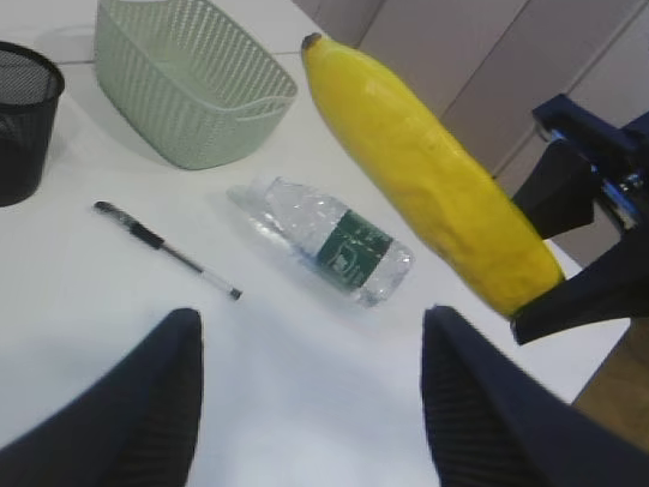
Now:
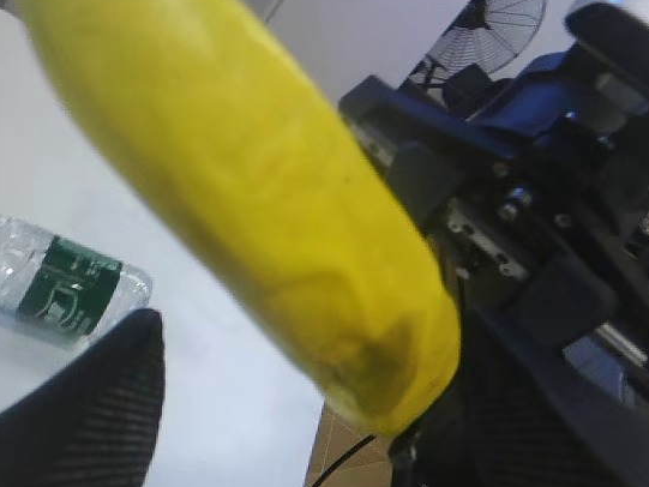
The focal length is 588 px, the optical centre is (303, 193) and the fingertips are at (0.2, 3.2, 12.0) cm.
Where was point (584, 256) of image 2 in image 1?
out of view
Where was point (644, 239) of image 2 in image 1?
out of view
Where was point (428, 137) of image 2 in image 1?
[586, 133]
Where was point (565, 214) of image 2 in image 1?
out of view
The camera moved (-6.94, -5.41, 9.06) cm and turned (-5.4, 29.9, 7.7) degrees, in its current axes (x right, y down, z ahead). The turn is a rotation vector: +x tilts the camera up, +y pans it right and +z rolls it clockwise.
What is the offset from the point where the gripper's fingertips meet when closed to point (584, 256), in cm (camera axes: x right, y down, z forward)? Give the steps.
In image 1: out of view, so can't triangulate
Depth ≈ 20.0 cm
Right of the camera = (x − centre x) × depth ÷ focal length = (584 − 303) × 20.0 ÷ 588 = 9.6 cm
Down from the camera = (y − centre y) × depth ÷ focal length = (256 − 193) × 20.0 ÷ 588 = 2.1 cm
From the fingertips = (right, down, depth) − fingertips = (9.6, 2.1, 20.0) − (0.2, 3.2, 12.0) = (9.4, -1.1, 8.0) cm
Between the fingers? no
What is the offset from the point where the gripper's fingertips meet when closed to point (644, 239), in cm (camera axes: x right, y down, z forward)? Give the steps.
In image 1: out of view, so can't triangulate
Depth ≈ 22.0 cm
Right of the camera ≈ 12.6 cm
Down from the camera ≈ 1.7 cm
From the fingertips = (right, down, depth) − fingertips = (12.6, 1.7, 22.0) − (0.2, 3.2, 12.0) = (12.4, -1.5, 10.0) cm
Between the fingers? no
